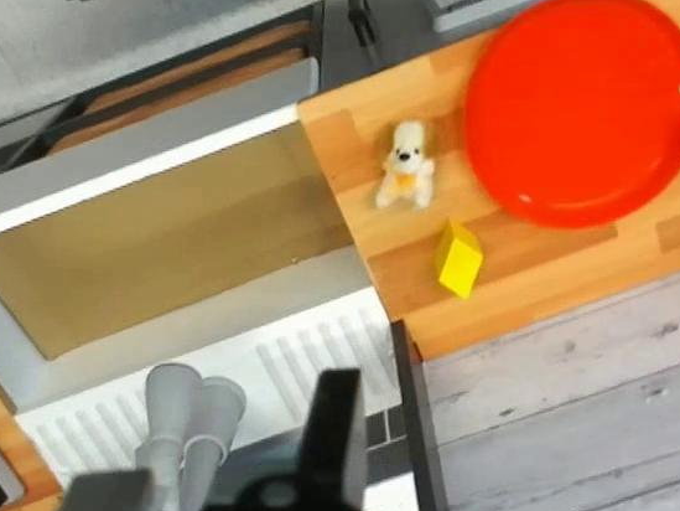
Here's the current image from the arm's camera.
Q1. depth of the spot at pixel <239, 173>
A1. 0.804 m

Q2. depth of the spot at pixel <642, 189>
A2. 0.685 m

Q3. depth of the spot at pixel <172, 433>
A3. 0.591 m

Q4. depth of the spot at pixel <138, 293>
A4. 0.856 m

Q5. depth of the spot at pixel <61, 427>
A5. 0.806 m

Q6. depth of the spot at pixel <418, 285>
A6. 0.743 m

